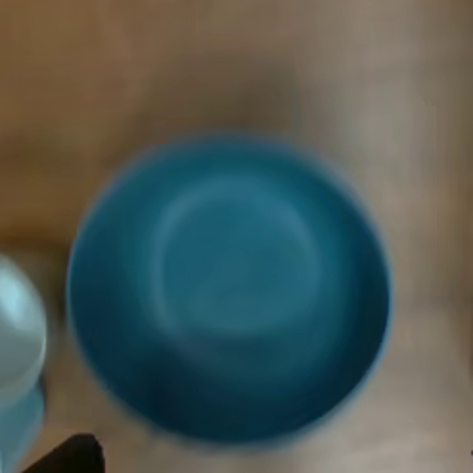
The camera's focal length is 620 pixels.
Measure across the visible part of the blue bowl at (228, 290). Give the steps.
True size ≈ 16.6 cm
Edge pixels: (117, 179), (342, 403)
Apparent size = √((342 − 117)² + (403 − 179)²) = 317 px
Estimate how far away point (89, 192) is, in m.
0.375
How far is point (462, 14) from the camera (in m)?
0.353
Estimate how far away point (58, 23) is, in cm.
35.9
